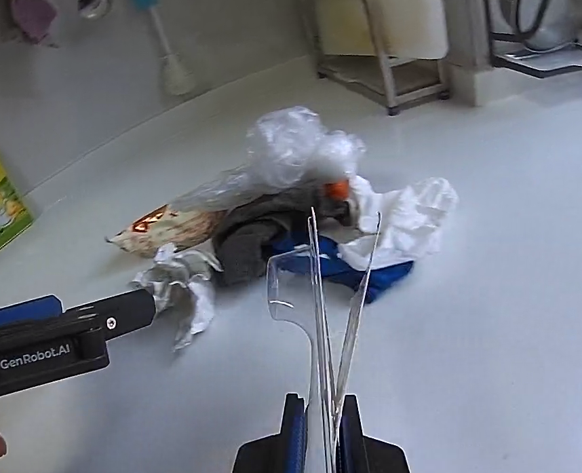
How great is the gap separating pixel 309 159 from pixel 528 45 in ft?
0.984

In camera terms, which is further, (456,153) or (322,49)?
(322,49)

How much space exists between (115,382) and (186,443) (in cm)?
8.2

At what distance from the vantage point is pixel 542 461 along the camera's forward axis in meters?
0.142

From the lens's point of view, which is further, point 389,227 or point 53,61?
point 53,61

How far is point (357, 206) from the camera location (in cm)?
28.3

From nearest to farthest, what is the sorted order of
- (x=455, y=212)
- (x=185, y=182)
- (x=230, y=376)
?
(x=230, y=376)
(x=455, y=212)
(x=185, y=182)

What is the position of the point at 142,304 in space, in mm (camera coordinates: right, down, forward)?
(-73, 31, 193)

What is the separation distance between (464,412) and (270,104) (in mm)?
493

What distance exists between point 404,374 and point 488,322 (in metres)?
0.058

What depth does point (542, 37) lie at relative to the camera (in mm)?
356

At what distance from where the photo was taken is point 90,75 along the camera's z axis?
0.513 metres

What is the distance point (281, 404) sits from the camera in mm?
208

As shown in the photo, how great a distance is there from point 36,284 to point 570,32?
2.193 feet

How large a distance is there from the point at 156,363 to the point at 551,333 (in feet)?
0.800

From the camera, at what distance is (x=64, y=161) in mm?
558

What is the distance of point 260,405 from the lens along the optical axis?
0.212 metres

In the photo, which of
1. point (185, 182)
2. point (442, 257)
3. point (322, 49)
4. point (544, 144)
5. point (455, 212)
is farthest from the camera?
point (322, 49)

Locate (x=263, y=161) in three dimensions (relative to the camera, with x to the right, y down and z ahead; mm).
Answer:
(-18, -49, 266)

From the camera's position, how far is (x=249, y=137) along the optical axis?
269mm

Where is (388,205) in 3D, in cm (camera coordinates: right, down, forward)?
(6.8, -2.3, 29.0)

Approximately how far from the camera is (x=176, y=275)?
0.265 m

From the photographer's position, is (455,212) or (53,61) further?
(53,61)
